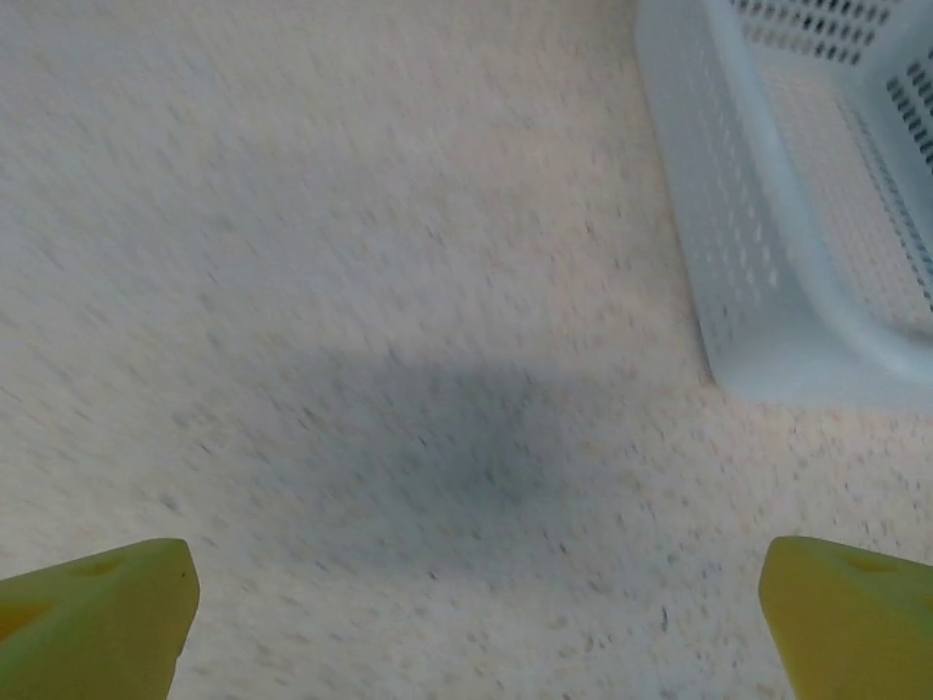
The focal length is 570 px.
Prompt: distance camera the white perforated basket located at 729,248
No need to be exact. Tell me briefly.
Response: About 243 mm.

Prompt: Exercise: find the lateral displacement from the fingertips to the white perforated basket located at 729,248. No need to be exact. Tell me briefly.
Response: Should be 110 mm right.

